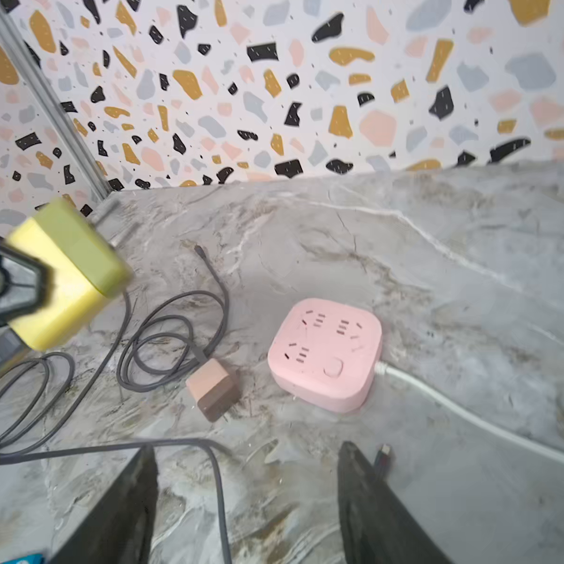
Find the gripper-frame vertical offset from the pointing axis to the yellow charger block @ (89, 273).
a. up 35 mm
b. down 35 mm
a.
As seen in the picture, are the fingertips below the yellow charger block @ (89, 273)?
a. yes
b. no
a.
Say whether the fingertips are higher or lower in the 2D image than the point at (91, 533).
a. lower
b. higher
b.
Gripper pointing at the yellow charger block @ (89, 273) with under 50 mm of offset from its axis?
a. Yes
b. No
b.
